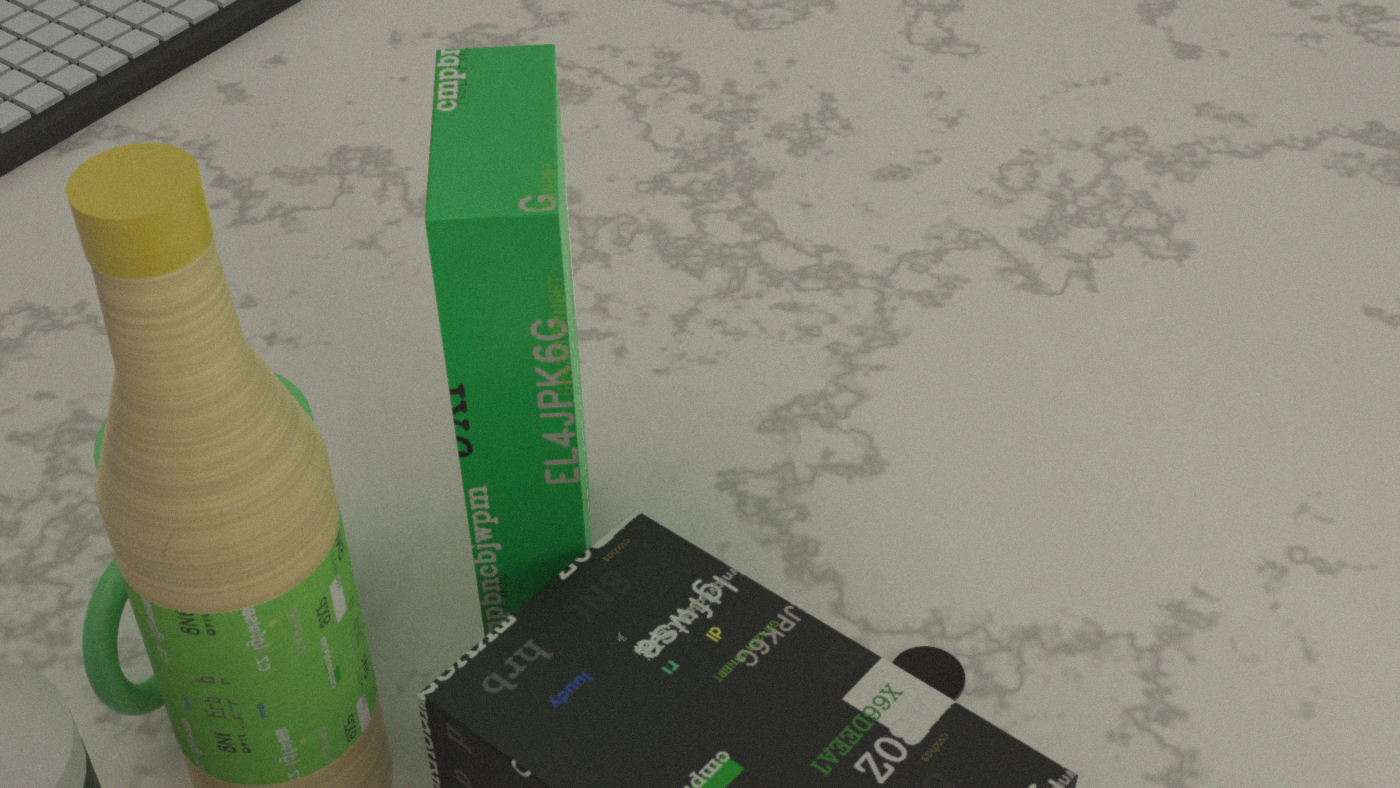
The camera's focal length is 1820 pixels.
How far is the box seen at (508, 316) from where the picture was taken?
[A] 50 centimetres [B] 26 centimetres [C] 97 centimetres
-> A
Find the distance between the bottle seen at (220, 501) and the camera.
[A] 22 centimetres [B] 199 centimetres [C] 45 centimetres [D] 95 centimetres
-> C
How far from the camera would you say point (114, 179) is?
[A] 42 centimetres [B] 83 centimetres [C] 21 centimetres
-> A
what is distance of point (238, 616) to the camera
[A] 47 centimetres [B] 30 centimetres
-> A
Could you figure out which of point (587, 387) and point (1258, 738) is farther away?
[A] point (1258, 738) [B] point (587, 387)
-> B
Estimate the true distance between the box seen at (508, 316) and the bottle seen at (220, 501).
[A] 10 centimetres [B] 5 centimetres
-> A
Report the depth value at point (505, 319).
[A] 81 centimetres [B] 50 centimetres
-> B
